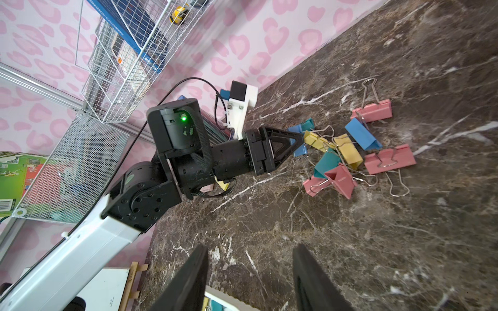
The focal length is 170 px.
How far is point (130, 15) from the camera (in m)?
0.32
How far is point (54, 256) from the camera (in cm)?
20.3
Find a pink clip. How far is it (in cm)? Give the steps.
Location: (338, 175)
Edges: (333, 168), (352, 192)
Span in the image = sqrt((352 - 333)^2 + (192 - 168)^2) = 31 px
Physical span ≈ 4.5 cm
Distance from the camera = focal length * physical span / span in the image = 170 * 4.5 / 31 = 24.7 cm
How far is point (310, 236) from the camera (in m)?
0.28
